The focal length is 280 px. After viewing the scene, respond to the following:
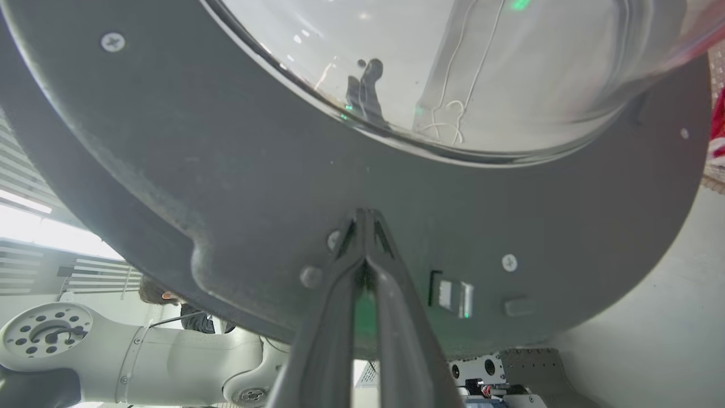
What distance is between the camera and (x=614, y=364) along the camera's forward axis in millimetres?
420

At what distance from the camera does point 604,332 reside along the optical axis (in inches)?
17.70

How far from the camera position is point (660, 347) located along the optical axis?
0.375 m
